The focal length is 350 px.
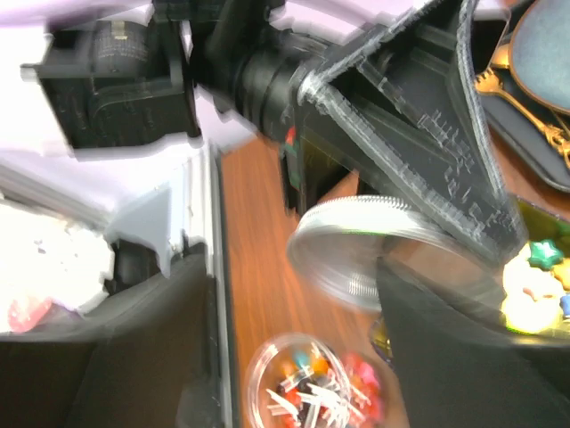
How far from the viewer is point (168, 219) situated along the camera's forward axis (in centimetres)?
60.3

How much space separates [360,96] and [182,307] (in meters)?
0.10

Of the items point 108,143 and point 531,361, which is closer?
point 531,361

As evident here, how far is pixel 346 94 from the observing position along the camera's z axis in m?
0.12

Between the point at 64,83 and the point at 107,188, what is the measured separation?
0.56 meters

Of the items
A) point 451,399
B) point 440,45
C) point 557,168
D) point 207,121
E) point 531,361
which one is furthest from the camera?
point 207,121

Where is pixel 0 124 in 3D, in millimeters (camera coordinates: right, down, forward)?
(-157, -51, 187)

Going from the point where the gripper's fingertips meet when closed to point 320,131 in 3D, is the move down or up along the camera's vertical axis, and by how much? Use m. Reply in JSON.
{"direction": "up", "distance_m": 0.048}

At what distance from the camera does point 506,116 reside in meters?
0.36

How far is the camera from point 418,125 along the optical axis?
0.12m

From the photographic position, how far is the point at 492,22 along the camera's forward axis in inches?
7.75

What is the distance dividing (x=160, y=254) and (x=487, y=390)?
1.845 feet

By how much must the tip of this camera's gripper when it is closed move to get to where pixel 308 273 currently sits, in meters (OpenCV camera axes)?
(0.009, 0.006, 0.009)

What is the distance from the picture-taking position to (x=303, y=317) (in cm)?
39.3

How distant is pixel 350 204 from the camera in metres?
0.12

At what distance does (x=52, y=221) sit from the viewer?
666 mm

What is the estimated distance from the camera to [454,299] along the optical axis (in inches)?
3.86

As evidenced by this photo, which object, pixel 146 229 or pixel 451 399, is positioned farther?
pixel 146 229

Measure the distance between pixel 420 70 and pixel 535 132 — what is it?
0.917ft

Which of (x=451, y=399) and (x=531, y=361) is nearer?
(x=531, y=361)

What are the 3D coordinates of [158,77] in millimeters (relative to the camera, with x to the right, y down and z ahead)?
(-71, -76, 186)

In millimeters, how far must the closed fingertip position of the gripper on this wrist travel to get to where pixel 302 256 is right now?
6

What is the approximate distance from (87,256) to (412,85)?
13.43 inches

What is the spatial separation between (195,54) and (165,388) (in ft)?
0.59

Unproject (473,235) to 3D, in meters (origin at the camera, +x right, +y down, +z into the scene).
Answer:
(0.053, 0.005, 0.101)

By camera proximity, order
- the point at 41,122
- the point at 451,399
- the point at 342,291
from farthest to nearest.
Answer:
the point at 41,122 → the point at 342,291 → the point at 451,399

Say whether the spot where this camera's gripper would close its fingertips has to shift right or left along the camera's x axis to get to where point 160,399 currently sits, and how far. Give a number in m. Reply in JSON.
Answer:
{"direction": "left", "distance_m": 0.042}
